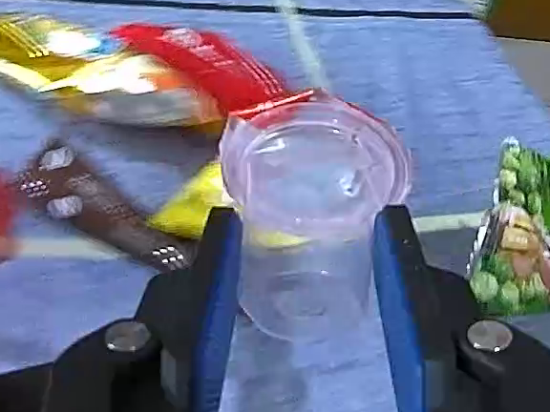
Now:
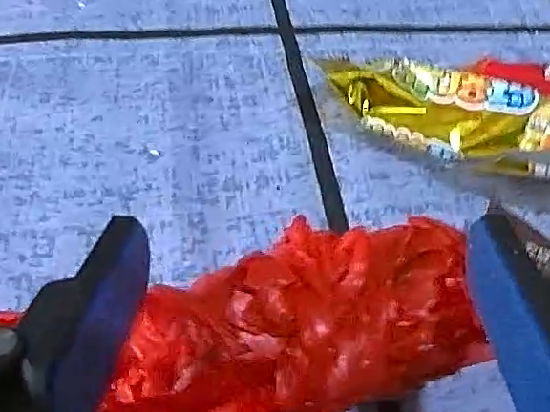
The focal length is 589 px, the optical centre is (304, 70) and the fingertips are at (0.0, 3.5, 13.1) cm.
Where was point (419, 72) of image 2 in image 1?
[58, 29]
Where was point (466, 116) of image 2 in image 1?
[60, 62]
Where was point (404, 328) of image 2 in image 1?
out of view
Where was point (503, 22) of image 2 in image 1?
out of view
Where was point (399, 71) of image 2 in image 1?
[28, 23]
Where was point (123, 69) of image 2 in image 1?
out of view
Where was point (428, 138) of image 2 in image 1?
[26, 79]
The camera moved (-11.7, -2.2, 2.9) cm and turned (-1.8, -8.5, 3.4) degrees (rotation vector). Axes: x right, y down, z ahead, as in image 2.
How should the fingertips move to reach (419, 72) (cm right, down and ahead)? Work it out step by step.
Match in image 1: (58, 29)
Lens distortion: too large to triangulate
Depth ≈ 21.1 cm
Right of the camera = (x - centre x) · depth / focal length = (419 - 304) · 21.1 / 589 = 4.1 cm
Down from the camera = (y - centre y) · depth / focal length = (72 - 70) · 21.1 / 589 = 0.1 cm
Offset = (right, down, depth) - fingertips = (4.1, 0.1, 21.1) - (0.0, 3.5, 13.1) = (4.1, -3.4, 8.0) cm
Would the fingertips close on that exact spot? no
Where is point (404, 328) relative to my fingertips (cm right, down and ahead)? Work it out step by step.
Match in image 1: out of view, so can't triangulate
Depth ≈ 11.5 cm
Right of the camera ≈ 2.1 cm
Down from the camera ≈ 5.5 cm
Offset = (right, down, depth) - fingertips = (2.1, 5.5, 11.5) - (0.0, 3.5, 13.1) = (2.1, 2.0, -1.6) cm
Would the fingertips close on that exact spot? maybe
